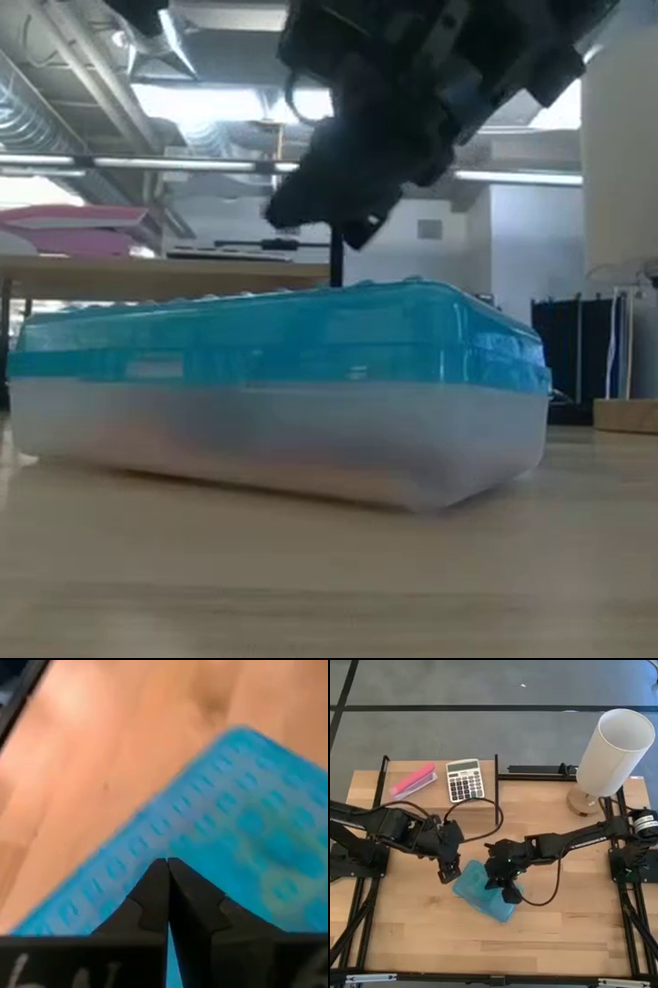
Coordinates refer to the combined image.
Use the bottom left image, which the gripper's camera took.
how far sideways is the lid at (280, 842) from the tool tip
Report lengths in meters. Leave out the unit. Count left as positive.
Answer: -0.060
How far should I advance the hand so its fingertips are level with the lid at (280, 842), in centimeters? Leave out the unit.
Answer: 4.1
